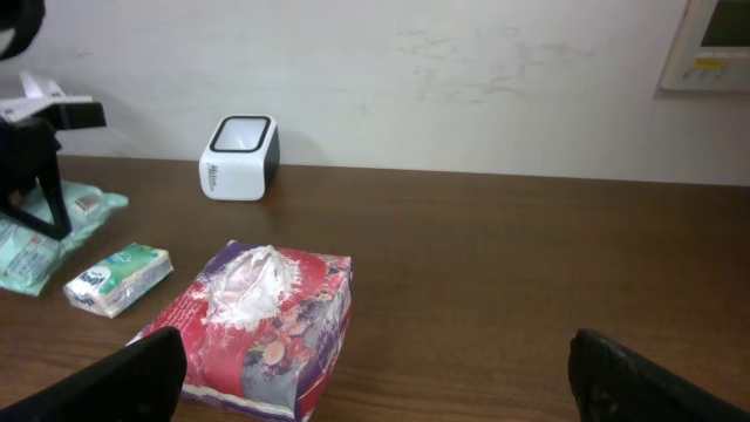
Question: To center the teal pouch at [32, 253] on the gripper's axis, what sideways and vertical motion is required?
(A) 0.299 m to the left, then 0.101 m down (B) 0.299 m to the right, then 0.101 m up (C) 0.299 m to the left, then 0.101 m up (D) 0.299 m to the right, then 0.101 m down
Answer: (A)

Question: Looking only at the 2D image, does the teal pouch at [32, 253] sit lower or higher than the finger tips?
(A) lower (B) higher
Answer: (B)

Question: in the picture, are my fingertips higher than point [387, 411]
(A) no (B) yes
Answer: (B)

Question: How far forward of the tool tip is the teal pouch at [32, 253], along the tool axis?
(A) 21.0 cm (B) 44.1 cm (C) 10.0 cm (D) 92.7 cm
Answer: (A)

